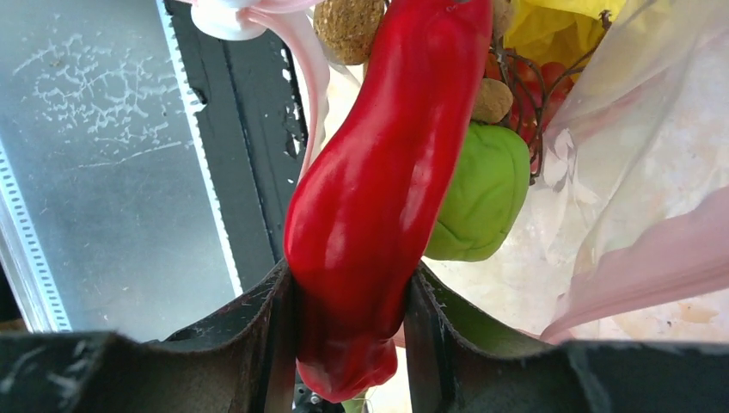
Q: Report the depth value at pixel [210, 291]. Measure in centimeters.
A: ~42.8 centimeters
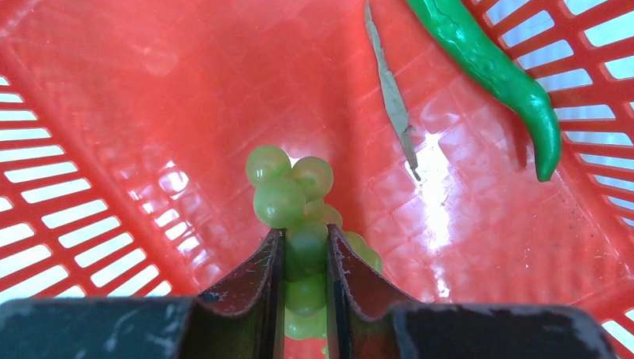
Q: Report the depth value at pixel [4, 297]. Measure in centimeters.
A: ~16.1 centimeters
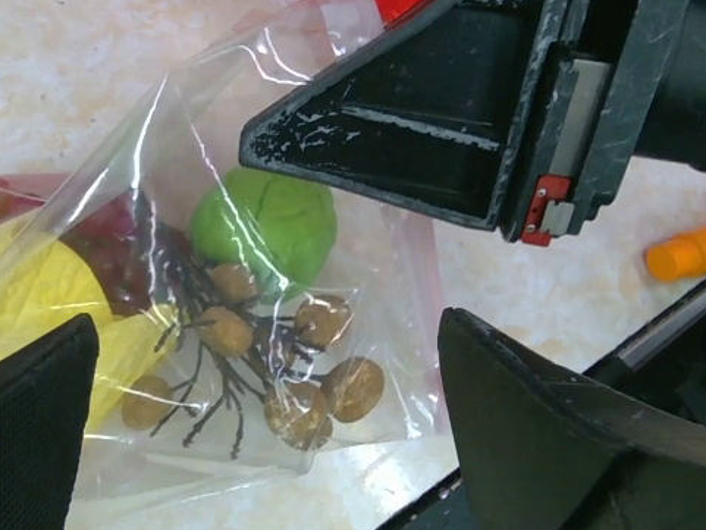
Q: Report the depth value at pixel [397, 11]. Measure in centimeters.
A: ~41.8 centimeters
